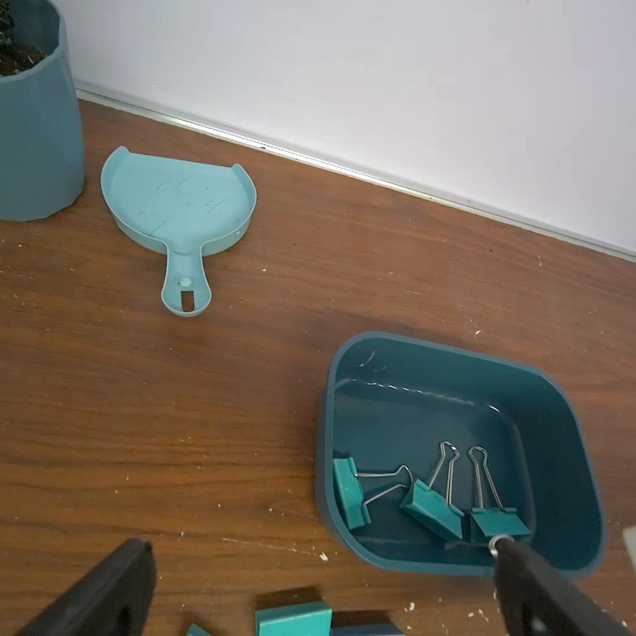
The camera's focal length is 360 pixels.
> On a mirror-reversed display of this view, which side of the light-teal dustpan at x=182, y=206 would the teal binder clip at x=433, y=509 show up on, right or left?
Left.
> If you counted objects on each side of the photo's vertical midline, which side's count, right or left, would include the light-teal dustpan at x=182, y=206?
Left.
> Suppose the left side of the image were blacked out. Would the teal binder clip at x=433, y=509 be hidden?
No.
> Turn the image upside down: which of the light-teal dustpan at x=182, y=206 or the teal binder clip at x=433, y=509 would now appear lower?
The light-teal dustpan.
